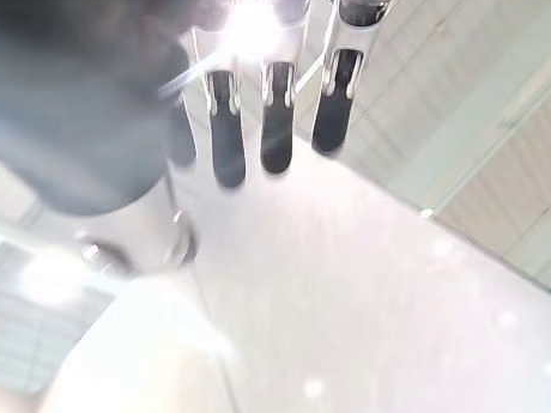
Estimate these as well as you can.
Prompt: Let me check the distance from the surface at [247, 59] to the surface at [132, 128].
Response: The segment joining the surface at [247, 59] and the surface at [132, 128] has a length of 0.06 m.

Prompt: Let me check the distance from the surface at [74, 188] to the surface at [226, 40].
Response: The segment joining the surface at [74, 188] and the surface at [226, 40] has a length of 0.06 m.

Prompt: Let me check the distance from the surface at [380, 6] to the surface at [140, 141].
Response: The segment joining the surface at [380, 6] and the surface at [140, 141] has a length of 0.09 m.

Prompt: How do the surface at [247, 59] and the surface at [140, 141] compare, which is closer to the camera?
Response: Comparing the surface at [247, 59] with the surface at [140, 141], the nearer to the camera is the surface at [140, 141].

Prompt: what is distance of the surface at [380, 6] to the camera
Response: In camera coordinates, the surface at [380, 6] has a depth of 0.12 m.

